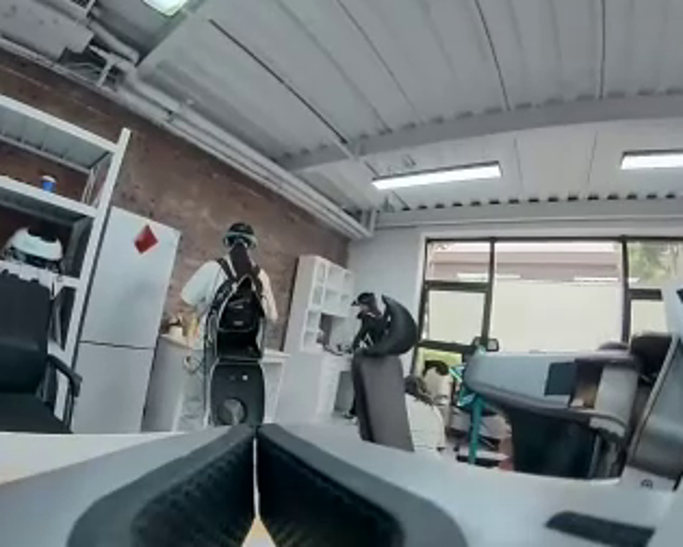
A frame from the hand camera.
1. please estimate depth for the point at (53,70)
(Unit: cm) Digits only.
152.5
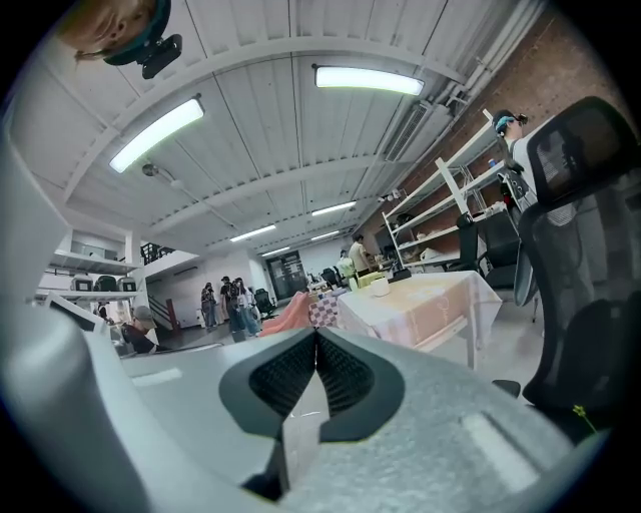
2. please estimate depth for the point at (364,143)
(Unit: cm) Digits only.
225.7
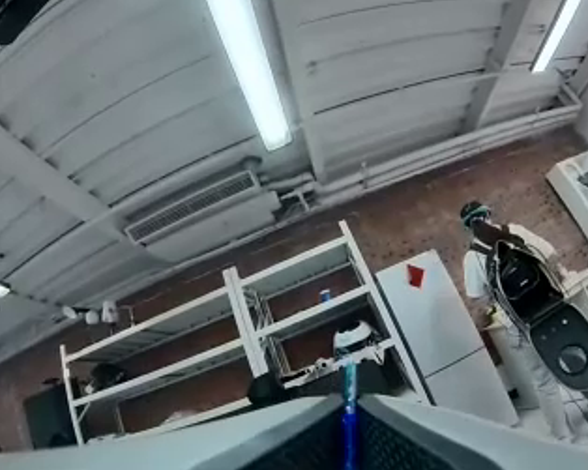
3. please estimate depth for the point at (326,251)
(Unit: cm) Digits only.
221.5
